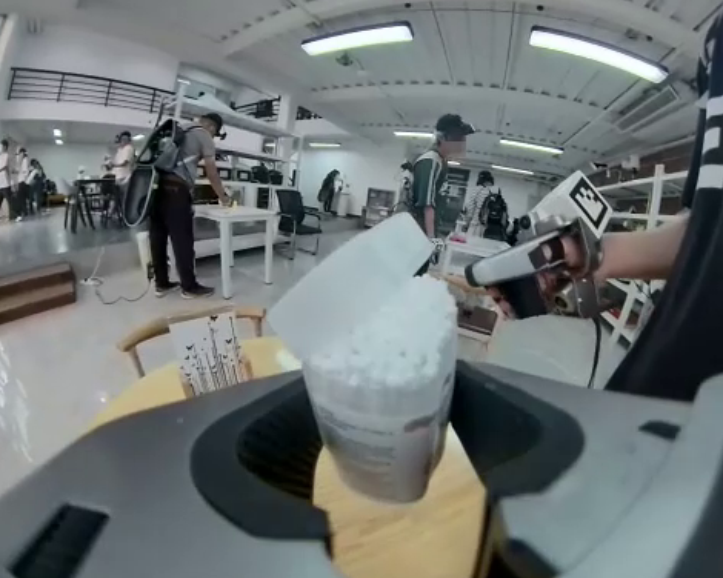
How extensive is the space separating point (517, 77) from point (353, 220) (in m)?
4.489

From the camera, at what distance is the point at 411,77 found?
2.484 metres

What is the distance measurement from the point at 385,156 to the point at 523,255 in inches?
220.49

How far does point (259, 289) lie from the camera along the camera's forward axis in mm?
2298

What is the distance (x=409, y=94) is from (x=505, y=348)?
372.5 centimetres

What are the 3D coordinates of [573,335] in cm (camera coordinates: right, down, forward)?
(229.0, 60.5, 198.2)

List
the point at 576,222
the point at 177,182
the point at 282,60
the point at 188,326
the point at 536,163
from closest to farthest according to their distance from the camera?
the point at 576,222
the point at 188,326
the point at 177,182
the point at 282,60
the point at 536,163

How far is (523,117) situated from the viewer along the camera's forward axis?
9.063 feet

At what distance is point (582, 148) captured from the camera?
2.948 m

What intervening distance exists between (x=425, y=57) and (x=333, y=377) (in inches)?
137.87

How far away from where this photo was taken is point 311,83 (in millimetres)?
3059

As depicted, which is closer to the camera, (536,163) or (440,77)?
(440,77)

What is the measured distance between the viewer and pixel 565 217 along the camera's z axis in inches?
7.61

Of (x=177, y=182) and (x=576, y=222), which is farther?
(x=177, y=182)

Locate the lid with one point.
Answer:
(349, 279)

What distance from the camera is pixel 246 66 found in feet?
7.560

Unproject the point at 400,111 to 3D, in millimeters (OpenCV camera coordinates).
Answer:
(741, -3573, 3808)

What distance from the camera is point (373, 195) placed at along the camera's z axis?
527.7cm
